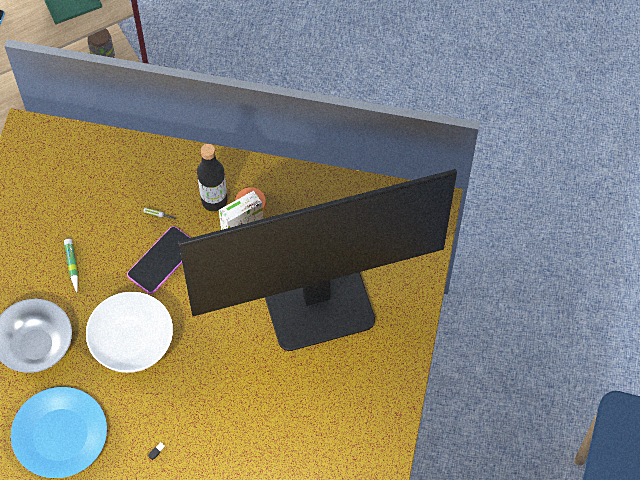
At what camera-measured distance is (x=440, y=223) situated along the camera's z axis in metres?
3.13

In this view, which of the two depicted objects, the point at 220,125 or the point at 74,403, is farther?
the point at 220,125

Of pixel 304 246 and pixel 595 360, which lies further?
pixel 595 360

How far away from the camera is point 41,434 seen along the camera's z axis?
3205 mm

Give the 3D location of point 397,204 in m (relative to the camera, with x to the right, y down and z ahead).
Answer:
(0.154, -0.070, 2.994)

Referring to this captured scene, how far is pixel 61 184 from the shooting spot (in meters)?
3.48

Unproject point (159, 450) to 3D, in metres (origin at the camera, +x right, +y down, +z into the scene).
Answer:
(-0.339, 0.444, 3.184)

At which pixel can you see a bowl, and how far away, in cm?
(129, 332), 331.0 cm

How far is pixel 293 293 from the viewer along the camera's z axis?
3.35m

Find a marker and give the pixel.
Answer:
(71, 262)

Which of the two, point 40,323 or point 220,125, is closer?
point 40,323

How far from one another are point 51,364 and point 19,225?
368 millimetres

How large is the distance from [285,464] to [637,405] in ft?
2.97

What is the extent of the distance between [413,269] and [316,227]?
0.47 meters

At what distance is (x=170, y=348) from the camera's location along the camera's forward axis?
3.30 meters

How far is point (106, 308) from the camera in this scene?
10.795 feet

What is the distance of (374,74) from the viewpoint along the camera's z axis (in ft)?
14.78

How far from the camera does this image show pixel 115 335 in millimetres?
3306

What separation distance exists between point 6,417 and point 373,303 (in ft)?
2.73
